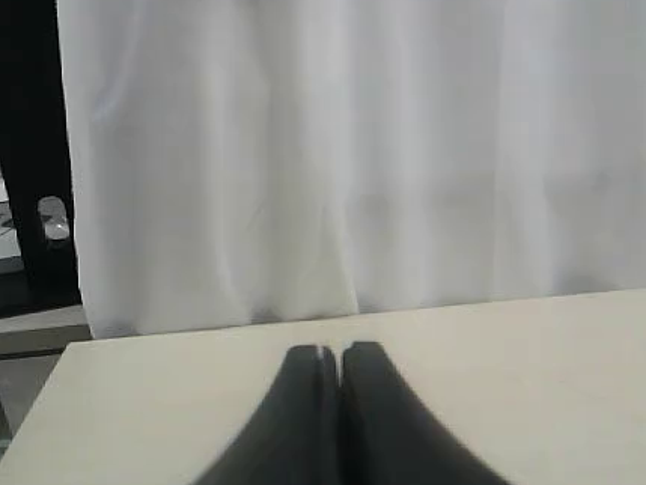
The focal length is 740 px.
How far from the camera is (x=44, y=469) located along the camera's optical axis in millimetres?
512

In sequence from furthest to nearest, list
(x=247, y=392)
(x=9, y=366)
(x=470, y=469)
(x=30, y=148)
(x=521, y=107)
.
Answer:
1. (x=9, y=366)
2. (x=30, y=148)
3. (x=521, y=107)
4. (x=247, y=392)
5. (x=470, y=469)

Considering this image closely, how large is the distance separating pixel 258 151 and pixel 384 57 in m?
0.134

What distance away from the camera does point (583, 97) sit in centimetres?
65.0

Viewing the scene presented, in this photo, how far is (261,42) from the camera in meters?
0.604

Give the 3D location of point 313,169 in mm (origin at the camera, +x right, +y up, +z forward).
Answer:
(-8, 63, 638)

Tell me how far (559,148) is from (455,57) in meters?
0.128

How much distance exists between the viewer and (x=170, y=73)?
61.0 cm

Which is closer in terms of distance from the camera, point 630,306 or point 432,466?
point 432,466

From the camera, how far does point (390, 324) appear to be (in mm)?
677

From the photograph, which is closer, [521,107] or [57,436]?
[57,436]

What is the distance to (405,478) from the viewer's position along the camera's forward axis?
7.6 cm

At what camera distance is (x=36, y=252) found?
825 mm

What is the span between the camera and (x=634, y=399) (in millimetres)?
534

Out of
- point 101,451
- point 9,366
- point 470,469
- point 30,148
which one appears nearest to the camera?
point 470,469

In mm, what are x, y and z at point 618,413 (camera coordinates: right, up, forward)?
(206, -119, 519)

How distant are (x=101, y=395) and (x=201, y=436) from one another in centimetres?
11.3

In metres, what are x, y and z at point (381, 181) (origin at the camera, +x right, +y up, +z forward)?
(0.053, 0.055, 0.664)

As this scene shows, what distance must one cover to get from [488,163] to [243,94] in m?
0.227

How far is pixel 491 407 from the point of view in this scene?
53.7cm

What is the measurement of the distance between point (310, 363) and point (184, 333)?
0.603 meters

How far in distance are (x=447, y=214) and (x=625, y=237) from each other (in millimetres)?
173

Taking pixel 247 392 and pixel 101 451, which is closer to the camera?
pixel 101 451
